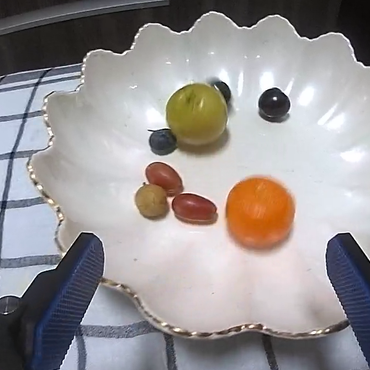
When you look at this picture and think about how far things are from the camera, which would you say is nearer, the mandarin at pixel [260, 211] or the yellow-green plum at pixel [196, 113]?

Looks like the mandarin.

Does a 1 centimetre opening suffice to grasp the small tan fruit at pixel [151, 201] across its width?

no

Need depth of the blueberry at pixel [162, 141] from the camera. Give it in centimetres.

Maybe 26.6 centimetres.

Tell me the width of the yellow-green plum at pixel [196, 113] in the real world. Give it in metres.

Looks like 0.046 metres.

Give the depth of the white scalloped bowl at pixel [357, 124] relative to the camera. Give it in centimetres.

27.1 centimetres, roughly.

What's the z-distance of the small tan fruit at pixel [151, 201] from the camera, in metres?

It's about 0.221 metres away.

